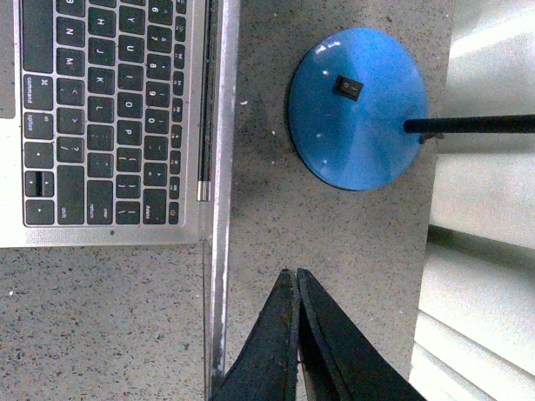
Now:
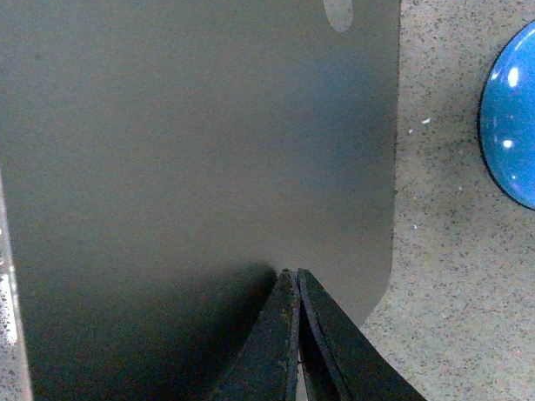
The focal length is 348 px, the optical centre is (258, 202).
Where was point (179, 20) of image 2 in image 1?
out of view
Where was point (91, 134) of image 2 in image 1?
out of view
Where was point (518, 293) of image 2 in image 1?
[321, 254]
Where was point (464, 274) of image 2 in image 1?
[277, 236]
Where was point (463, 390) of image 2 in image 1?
hidden
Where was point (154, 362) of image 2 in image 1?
out of view
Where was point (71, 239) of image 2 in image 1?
out of view
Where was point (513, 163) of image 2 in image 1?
[311, 143]
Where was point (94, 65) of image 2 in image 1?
out of view
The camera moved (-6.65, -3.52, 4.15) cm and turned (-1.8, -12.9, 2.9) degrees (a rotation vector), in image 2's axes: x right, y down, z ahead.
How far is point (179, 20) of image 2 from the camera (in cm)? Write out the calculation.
Same point in image 1: out of view, so can't triangulate
Depth by eye ≈ 7.3 cm
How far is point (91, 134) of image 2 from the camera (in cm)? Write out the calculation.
Same point in image 1: out of view, so can't triangulate
Depth by eye ≈ 6.1 cm
